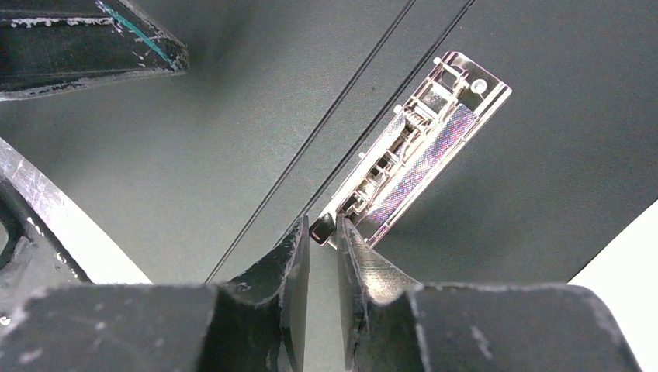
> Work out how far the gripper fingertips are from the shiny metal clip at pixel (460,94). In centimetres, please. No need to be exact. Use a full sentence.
The distance from the fingertips to the shiny metal clip at pixel (460,94) is 8 centimetres.
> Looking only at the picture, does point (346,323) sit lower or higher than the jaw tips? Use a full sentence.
Point (346,323) is lower in the picture.
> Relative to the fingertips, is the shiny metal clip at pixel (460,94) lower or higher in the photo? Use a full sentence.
In the photo, the shiny metal clip at pixel (460,94) appears higher than the fingertips.
